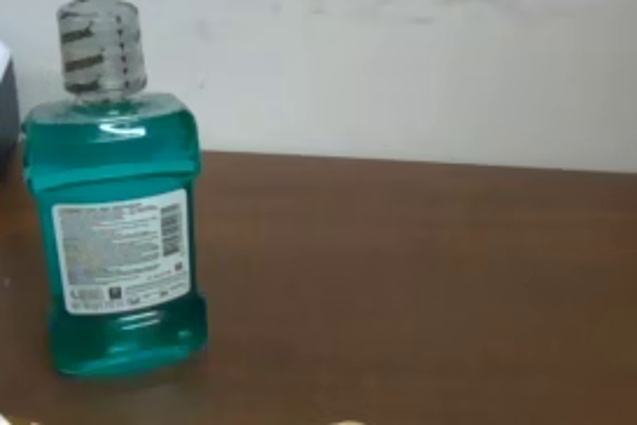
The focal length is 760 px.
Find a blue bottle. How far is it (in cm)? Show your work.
Position in the image: (113, 138)
Endpoints: (31, 189), (192, 182)
Apparent span = √((192 - 31)² + (189 - 182)²) = 161 px
Real span ≈ 6.8 cm
Distance from the camera = focal length · real span / apparent span = 760 · 6.8 / 161 = 32.1 cm
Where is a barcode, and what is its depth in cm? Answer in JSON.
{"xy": [169, 211], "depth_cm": 34.4}
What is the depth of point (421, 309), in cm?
44.3
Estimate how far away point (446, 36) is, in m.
0.592
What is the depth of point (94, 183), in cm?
32.2
